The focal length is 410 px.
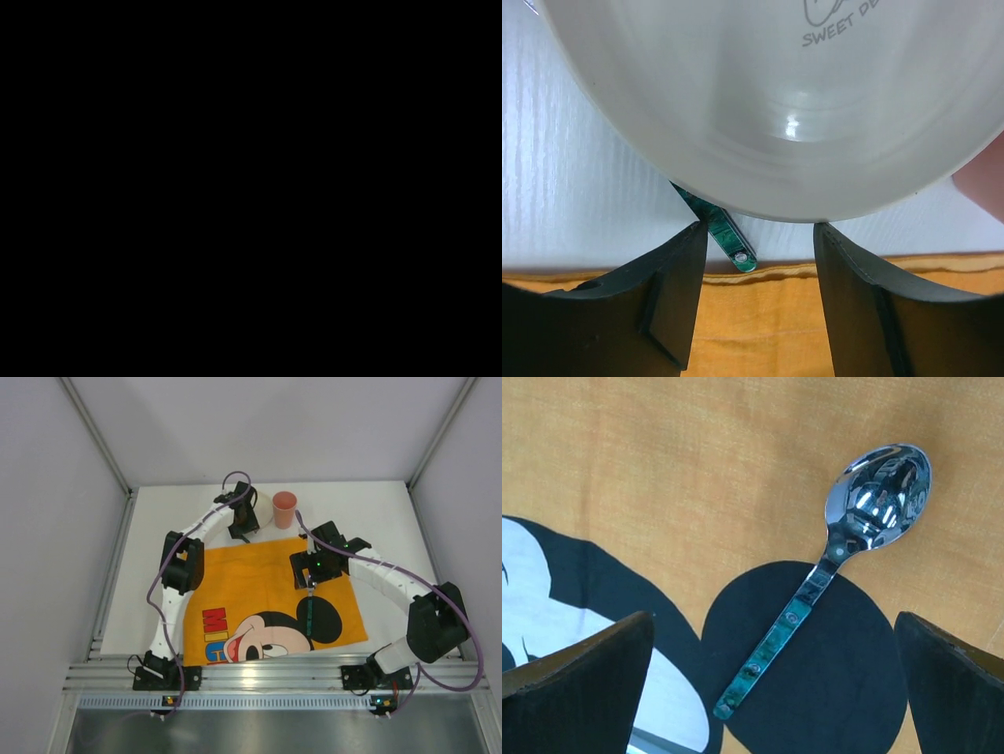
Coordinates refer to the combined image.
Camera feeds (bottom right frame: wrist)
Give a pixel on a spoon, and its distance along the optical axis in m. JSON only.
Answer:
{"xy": [814, 590], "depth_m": 0.218}

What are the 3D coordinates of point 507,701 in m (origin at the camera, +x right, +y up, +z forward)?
(-0.043, -0.024, 0.074)

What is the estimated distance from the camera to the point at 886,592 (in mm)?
212

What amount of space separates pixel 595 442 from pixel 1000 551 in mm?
216

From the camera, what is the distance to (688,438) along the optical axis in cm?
20.8

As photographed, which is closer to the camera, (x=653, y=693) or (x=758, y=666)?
(x=758, y=666)

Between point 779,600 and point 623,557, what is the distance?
9.8 centimetres

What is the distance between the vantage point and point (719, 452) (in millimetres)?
206

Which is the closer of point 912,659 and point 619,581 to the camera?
point 912,659

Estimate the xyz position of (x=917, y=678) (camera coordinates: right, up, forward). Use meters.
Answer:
(0.052, -0.036, 0.124)

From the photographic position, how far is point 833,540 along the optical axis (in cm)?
19.9

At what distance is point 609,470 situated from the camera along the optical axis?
0.748 ft

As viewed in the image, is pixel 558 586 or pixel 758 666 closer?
pixel 758 666

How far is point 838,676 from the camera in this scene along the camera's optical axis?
0.243m

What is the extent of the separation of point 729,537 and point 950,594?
0.121 metres

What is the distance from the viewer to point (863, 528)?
0.183 m

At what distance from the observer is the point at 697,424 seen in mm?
203

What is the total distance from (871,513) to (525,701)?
0.472 ft
